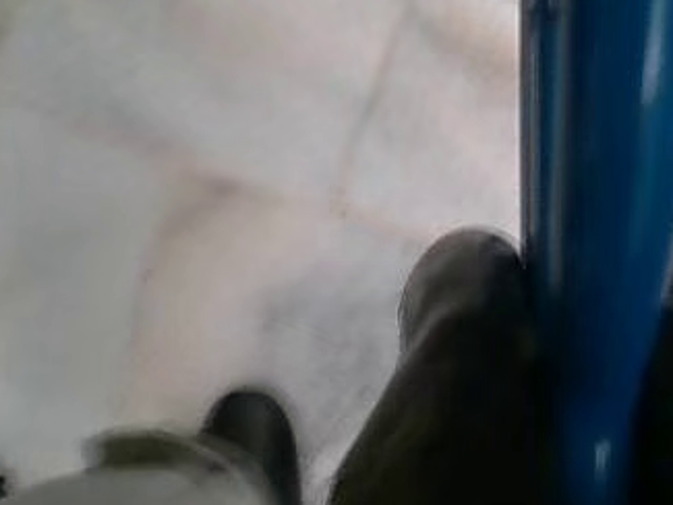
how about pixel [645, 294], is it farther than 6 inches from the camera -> no
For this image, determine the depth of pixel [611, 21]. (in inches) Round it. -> I'd say 2 inches.
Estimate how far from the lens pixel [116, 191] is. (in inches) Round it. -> It's roughly 24 inches from the lens.
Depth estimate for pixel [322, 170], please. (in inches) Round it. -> Around 24 inches.
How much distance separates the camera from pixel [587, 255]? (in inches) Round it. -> 2 inches from the camera.
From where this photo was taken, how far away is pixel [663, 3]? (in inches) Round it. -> It's 2 inches away.
